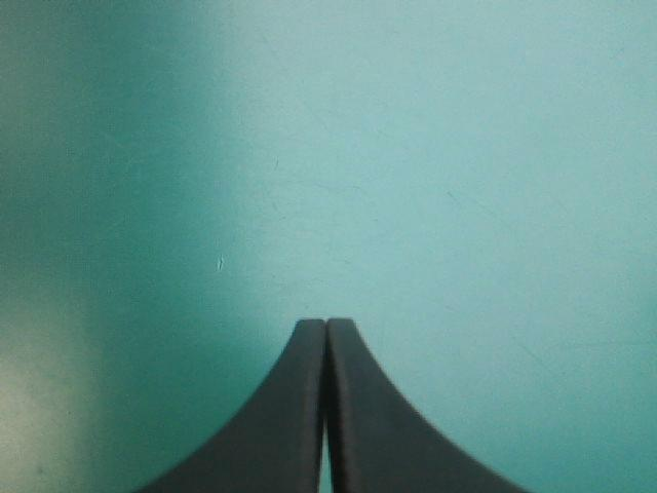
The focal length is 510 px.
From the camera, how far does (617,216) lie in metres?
0.333

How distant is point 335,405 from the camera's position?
0.089m

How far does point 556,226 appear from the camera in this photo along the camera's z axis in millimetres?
326

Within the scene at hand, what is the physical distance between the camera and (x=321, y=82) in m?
0.326

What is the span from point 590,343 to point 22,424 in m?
0.321

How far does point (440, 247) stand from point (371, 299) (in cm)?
5.5

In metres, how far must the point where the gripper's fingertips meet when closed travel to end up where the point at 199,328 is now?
0.180

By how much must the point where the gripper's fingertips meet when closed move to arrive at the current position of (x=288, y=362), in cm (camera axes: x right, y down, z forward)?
(-0.8, -0.6, -2.6)

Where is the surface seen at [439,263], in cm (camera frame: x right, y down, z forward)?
(7.0, 2.6, 31.0)

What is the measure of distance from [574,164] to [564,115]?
0.114 ft

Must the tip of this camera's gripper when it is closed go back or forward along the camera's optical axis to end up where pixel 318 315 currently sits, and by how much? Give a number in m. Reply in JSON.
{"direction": "forward", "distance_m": 0.174}

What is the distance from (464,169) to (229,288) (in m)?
0.164

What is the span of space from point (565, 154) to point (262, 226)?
205 millimetres

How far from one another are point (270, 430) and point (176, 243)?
233 millimetres

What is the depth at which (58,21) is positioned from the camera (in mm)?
311

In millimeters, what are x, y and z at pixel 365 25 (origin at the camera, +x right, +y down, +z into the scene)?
(28, -130, 339)

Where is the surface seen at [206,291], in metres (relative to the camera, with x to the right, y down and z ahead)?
(-0.067, 0.040, 0.288)

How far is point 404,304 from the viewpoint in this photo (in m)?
0.302

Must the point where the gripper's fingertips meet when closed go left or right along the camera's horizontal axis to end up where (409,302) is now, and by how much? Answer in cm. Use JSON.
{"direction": "right", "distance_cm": 4.9}

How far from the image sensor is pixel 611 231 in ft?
1.082

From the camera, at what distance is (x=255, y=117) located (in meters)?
0.315

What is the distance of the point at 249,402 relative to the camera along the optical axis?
8.1 centimetres
